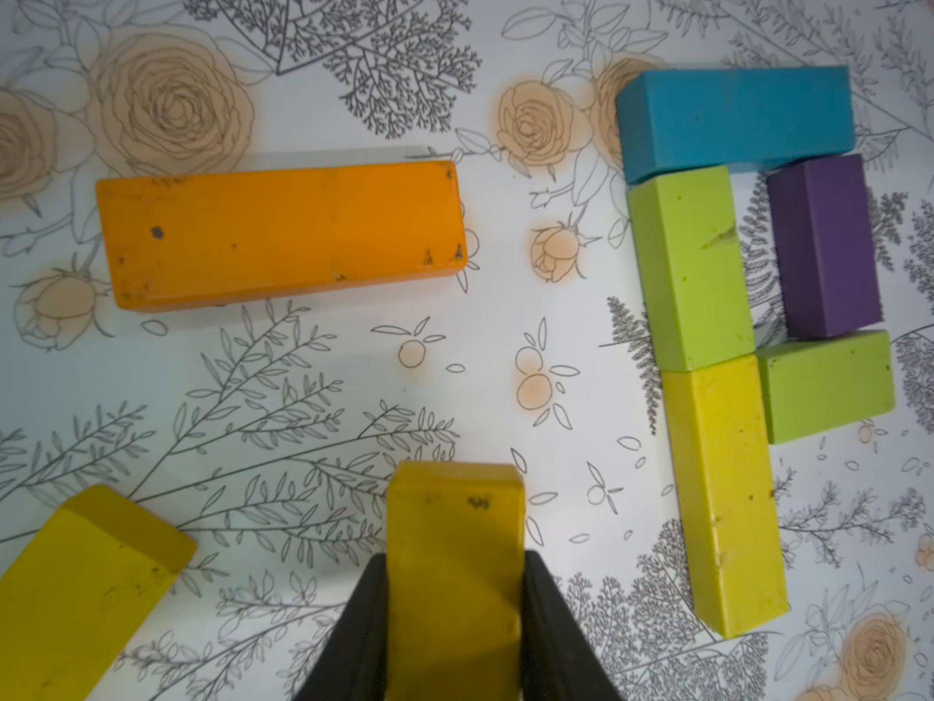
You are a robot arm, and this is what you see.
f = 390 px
| spatial distance the purple block at column 818, row 191 to the long yellow block at column 713, row 398 | 8 centimetres |
| the orange block at column 230, row 237 maximum length | 9 centimetres |
| the long yellow block at column 713, row 398 length estimate | 9 centimetres |
